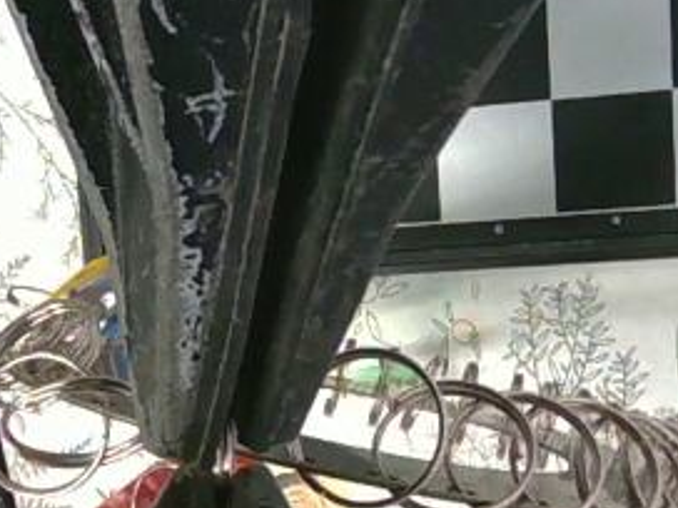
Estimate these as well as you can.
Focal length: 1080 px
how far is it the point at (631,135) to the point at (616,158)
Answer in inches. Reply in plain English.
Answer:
approx 0.3 inches
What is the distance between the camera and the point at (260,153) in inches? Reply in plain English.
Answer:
Depth: 4.1 inches.
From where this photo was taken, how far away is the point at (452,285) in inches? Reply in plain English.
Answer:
14.7 inches or so.
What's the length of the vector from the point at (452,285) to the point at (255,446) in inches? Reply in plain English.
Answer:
They're about 9.7 inches apart.
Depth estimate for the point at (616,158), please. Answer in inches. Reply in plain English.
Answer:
13.6 inches, roughly.
